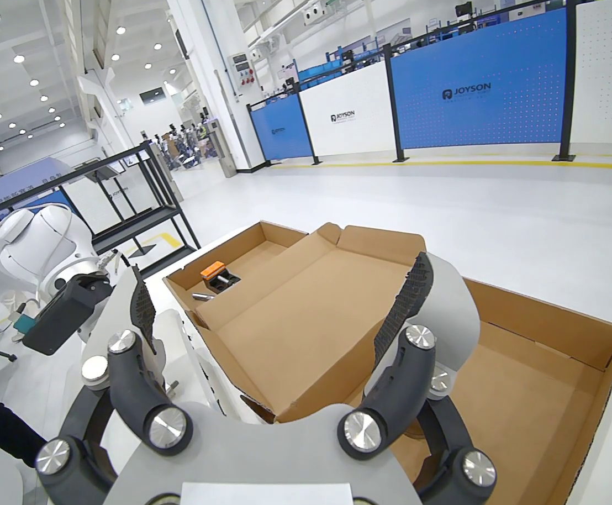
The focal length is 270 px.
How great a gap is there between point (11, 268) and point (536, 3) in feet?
10.358

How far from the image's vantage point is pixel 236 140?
4.737 metres

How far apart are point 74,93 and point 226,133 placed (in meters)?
3.858

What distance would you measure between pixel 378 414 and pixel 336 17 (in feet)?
21.508

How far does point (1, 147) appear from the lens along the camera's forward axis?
4.516 m

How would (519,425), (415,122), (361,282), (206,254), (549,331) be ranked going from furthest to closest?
(415,122)
(206,254)
(361,282)
(549,331)
(519,425)

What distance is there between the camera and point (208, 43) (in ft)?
12.979

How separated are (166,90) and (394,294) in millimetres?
6859

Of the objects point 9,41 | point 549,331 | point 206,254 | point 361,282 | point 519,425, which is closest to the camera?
point 519,425

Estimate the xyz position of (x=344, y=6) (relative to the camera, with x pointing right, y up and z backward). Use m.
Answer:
(0.684, 4.343, -4.535)

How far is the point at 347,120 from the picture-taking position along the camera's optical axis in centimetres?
343.4

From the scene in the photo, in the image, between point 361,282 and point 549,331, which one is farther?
point 361,282

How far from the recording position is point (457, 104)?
8.422ft

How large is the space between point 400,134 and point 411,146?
0.617 ft

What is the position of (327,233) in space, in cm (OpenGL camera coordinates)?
(3.9, 4.0, -59.4)

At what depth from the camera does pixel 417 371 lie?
75mm

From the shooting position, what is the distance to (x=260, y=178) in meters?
4.376

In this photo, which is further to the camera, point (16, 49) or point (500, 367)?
point (16, 49)

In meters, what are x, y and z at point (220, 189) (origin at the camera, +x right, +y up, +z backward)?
(-1.567, 1.094, -4.568)

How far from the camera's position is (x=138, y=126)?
523.3 centimetres

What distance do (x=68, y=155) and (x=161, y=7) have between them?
3528 mm

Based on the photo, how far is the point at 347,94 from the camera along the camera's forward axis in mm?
3242

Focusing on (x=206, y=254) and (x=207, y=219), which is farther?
(x=207, y=219)
